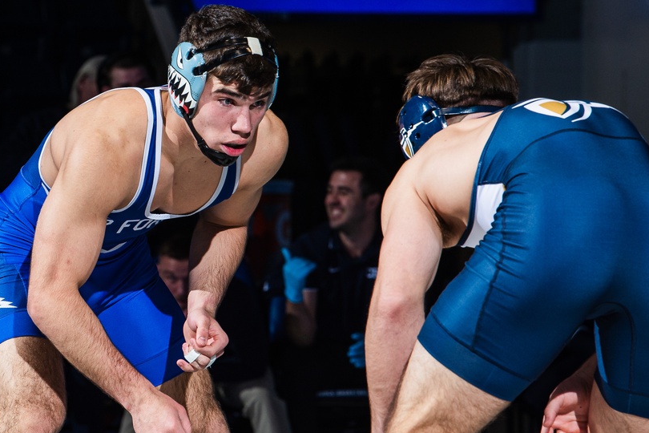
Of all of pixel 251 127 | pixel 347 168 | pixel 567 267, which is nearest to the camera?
pixel 567 267

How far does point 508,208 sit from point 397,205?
412mm

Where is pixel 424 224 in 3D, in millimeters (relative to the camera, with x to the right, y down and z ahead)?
(234, 18, 4576)

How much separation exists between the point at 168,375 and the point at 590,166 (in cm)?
184

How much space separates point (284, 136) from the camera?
5872 millimetres

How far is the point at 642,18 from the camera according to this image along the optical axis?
12566 millimetres

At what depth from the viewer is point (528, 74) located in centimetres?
1420

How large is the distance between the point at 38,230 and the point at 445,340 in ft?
3.43

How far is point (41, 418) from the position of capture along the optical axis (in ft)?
17.4

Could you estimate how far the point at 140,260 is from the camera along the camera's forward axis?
5.87 metres

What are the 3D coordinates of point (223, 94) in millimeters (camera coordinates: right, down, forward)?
(-255, -310, 4950)

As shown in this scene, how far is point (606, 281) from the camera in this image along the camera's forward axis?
4151 millimetres

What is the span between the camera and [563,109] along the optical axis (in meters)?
4.57

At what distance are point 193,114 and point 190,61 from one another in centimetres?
14

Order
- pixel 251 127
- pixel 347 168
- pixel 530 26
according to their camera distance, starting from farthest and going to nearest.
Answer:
pixel 530 26 > pixel 347 168 > pixel 251 127

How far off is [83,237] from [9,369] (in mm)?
776

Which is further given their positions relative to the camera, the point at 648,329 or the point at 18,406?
the point at 18,406

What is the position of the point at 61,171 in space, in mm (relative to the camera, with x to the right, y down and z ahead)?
(-640, -110, 4744)

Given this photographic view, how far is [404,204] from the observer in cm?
460

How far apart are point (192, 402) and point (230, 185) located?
0.67m

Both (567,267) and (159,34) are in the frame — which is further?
(159,34)

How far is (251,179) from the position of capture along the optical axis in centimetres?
572

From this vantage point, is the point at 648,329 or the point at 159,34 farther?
the point at 159,34
